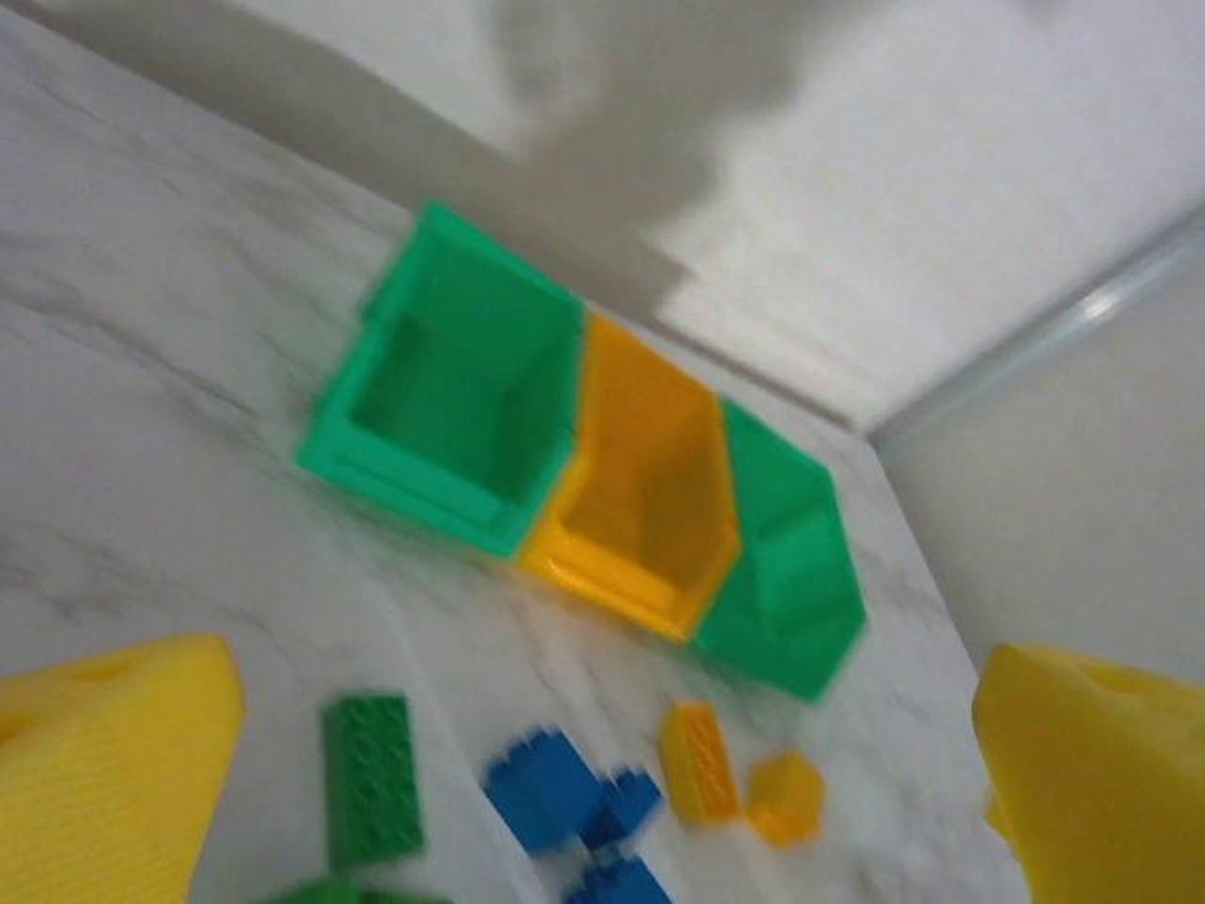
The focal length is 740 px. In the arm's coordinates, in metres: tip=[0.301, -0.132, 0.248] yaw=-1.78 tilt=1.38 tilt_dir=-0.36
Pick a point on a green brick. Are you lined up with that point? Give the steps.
Green brick: pixel (373, 823)
Going straight down, the gripper lands: below the picture
Offset right in the picture ≈ 0.058 m
Offset up in the picture ≈ 0.050 m
Picture right, in the arm's axes = (cos(yaw), sin(yaw)) = (cos(-1.78), sin(-1.78)) = (-0.208, -0.978)
Picture up, in the arm's axes = (-sin(yaw), cos(yaw)) = (0.978, -0.208)
Move = offset right · picture right + offset up · picture up = 0.058 · (-0.208, -0.978) + 0.050 · (0.978, -0.208) = (0.037, -0.067) m
Goal = tip + move = (0.301, -0.132) + (0.037, -0.067) = (0.338, -0.199) m
Length of the move = √(0.037² + (-0.067)²) = 0.077 m
Lined up (within 0.02 m)? 0.077 ≥ 0.02, so no
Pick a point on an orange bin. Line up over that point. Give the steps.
Orange bin: pixel (637, 535)
Going straight down, the gripper lands: below the picture
Offset right in the picture ≈ 0.204 m
Offset up in the picture ≈ 0.275 m
Picture right, in the arm's axes = (cos(yaw), sin(yaw)) = (cos(-1.78), sin(-1.78)) = (-0.208, -0.978)
Picture up, in the arm's axes = (-sin(yaw), cos(yaw)) = (0.978, -0.208)
Move = offset right · picture right + offset up · picture up = 0.204 · (-0.208, -0.978) + 0.275 · (0.978, -0.208) = (0.227, -0.257) m
Goal = tip + move = (0.301, -0.132) + (0.227, -0.257) = (0.528, -0.389) m
Length of the move = √(0.227² + (-0.257)²) = 0.343 m
Lined up already (within 0.02 m)? 0.343 ≥ 0.02, so no
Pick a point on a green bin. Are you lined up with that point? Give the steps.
Green bin: pixel (445, 419)
Going straight down, the gripper lands: below the picture
Offset right in the picture ≈ 0.052 m
Offset up in the picture ≈ 0.288 m
Picture right, in the arm's axes = (cos(yaw), sin(yaw)) = (cos(-1.78), sin(-1.78)) = (-0.208, -0.978)
Picture up, in the arm's axes = (-sin(yaw), cos(yaw)) = (0.978, -0.208)
Move = offset right · picture right + offset up · picture up = 0.052 · (-0.208, -0.978) + 0.288 · (0.978, -0.208) = (0.271, -0.111) m
Goal = tip + move = (0.301, -0.132) + (0.271, -0.111) = (0.572, -0.243) m
Length of the move = √(0.271² + (-0.111)²) = 0.293 m
Lined up (within 0.02 m)? 0.293 ≥ 0.02, so no
